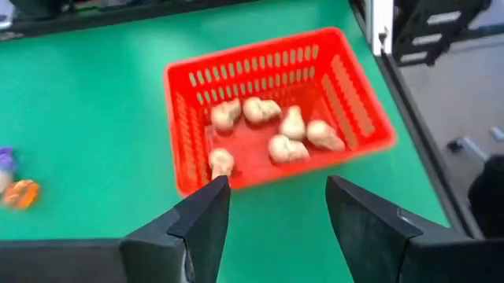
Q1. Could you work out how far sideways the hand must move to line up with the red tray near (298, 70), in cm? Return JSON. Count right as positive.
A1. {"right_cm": 3.0}

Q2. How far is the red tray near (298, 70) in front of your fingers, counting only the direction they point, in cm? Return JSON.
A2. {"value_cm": 15.1}

